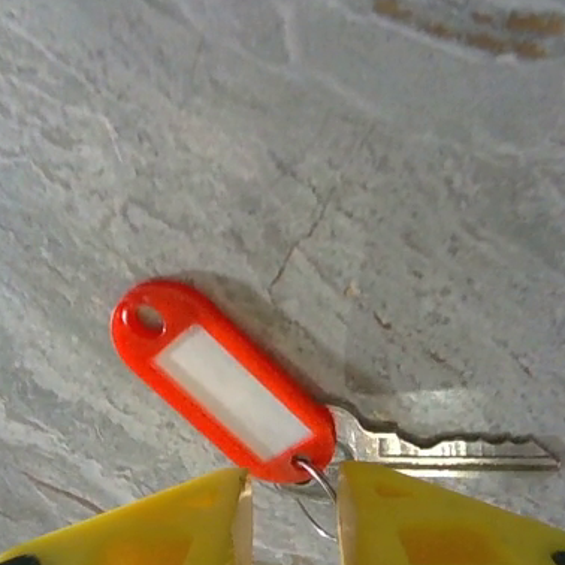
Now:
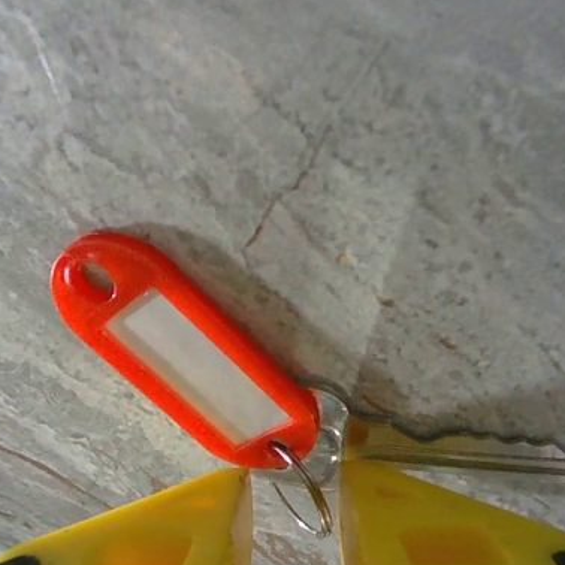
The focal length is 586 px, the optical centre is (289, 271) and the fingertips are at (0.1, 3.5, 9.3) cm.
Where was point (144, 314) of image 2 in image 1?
[187, 348]
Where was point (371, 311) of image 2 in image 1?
[374, 334]
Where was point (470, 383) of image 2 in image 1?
[458, 391]
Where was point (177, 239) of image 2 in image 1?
[215, 283]
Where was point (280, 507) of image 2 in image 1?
[304, 525]
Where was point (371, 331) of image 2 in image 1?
[375, 351]
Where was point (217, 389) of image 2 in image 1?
[248, 410]
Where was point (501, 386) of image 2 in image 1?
[484, 392]
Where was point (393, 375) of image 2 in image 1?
[395, 389]
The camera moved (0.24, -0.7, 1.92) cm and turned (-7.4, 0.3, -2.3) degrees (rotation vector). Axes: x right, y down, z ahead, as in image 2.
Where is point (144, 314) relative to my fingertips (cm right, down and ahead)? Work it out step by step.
Same point in image 1: (187, 348)
Lens distortion: small
Corrected for the turn = (187, 348) rotated by (7.4, -0.3, 2.3) degrees = (183, 268)
Parallax in y = 268 − 314 = -46 px
Pixels from centre = 268 − 271 = -3 px
Depth = (focal length × move down − pixels from centre × move ahead) ÷ parallax = (586 × (-0.7) − (-3) × 1.92) ÷ (-46) = (-410.2 − (-5.76)) ÷ (-46) = -404.44 ÷ (-46) = 8.8 cm
Right of the camera = (x − centre x) × depth ÷ focal length = (144 − 289) × 8.8 ÷ 586 = -2.2 cm
Down from the camera = (y − centre y) × depth ÷ focal length = (314 − 271) × 8.8 ÷ 586 = 0.6 cm
From the fingertips = (right, down, depth) − fingertips = (-2.2, 0.6, 8.8) − (0.1, 3.5, 9.3) = (-2.3, -2.9, -0.5) cm
Is that point where the fingertips would close? no
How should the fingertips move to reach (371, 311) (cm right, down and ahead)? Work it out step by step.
Same point in image 1: (374, 334)
Lens distortion: small
Corrected for the turn = (374, 334) rotated by (7.4, -0.3, 2.3) degrees = (369, 261)
Parallax in y = 261 − 311 = -50 px
Pixels from centre = 261 − 271 = -10 px
Depth = (focal length × move down − pixels from centre × move ahead) ÷ parallax = (586 × (-0.7) − (-10) × 1.92) ÷ (-50) = (-410.2 − (-19.2)) ÷ (-50) = -391 ÷ (-50) = 7.8 cm
Right of the camera = (x − centre x) × depth ÷ focal length = (371 − 289) × 7.8 ÷ 586 = 1.1 cm
Down from the camera = (y − centre y) × depth ÷ focal length = (311 − 271) × 7.8 ÷ 586 = 0.5 cm
From the fingertips = (right, down, depth) − fingertips = (1.1, 0.5, 7.8) − (0.1, 3.5, 9.3) = (1.0, -3.0, -1.5) cm
Is that point where the fingertips would close? no
